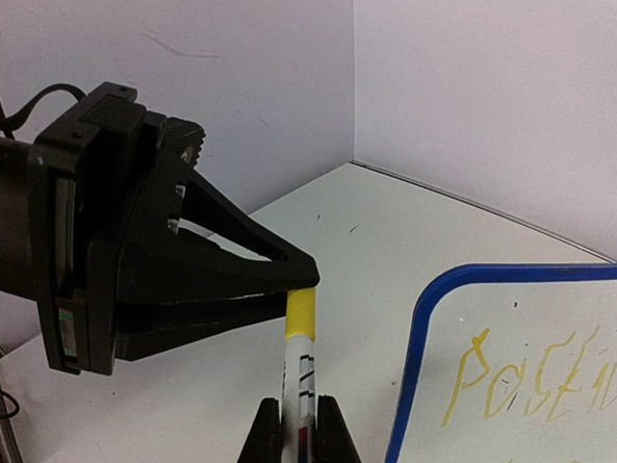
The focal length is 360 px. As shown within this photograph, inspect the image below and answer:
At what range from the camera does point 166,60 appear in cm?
39.6

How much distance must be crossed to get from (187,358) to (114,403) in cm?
9.2

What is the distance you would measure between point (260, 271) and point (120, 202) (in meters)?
0.05

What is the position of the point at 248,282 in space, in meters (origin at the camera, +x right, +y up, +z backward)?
(-0.020, -0.017, -0.118)

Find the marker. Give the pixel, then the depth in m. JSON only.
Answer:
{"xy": [300, 379], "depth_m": 0.101}

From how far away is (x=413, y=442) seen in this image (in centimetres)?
14.7

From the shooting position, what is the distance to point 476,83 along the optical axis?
52.3 cm

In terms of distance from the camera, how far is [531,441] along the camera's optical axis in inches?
5.60

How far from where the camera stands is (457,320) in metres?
0.12

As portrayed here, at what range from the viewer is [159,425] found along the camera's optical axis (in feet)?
0.91

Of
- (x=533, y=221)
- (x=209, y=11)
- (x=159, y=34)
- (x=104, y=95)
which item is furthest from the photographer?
(x=533, y=221)

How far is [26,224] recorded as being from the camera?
3.35 inches

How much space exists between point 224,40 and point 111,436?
0.50m

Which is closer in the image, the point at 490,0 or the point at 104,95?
the point at 104,95

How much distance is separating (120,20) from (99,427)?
440 millimetres

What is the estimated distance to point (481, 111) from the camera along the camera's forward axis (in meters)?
0.54

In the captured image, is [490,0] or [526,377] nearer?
[526,377]

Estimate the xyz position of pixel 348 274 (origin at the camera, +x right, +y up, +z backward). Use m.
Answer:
(0.050, -0.054, -0.447)
